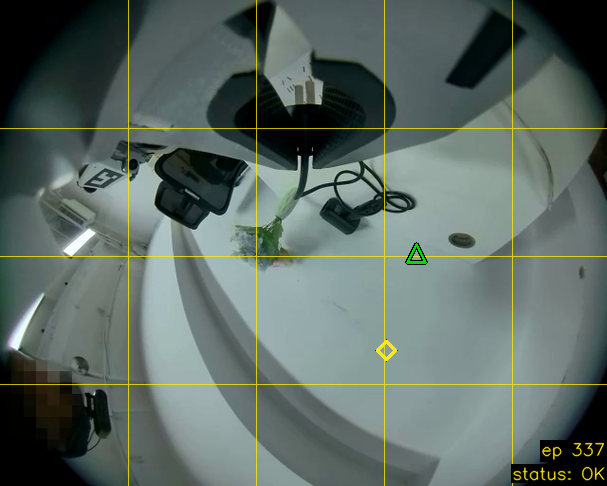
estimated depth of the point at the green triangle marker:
36.1 cm
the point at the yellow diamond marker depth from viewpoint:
30.4 cm
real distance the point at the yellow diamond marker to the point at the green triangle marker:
29.1 cm
